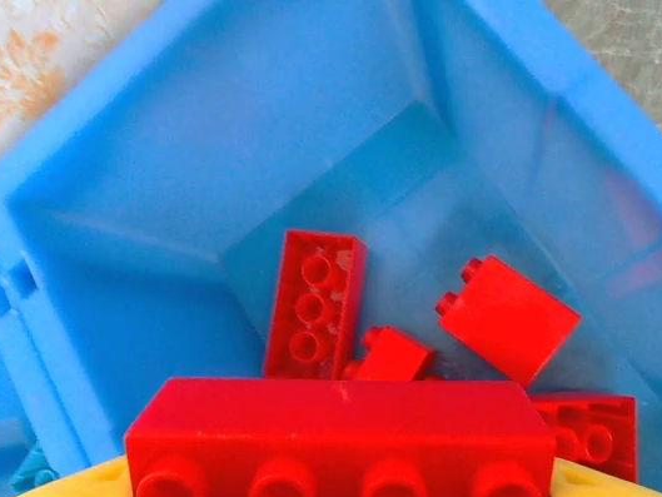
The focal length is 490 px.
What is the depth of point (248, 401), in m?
0.076
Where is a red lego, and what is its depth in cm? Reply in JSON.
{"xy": [513, 324], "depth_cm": 17.2}
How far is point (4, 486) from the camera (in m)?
0.247
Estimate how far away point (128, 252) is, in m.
0.180
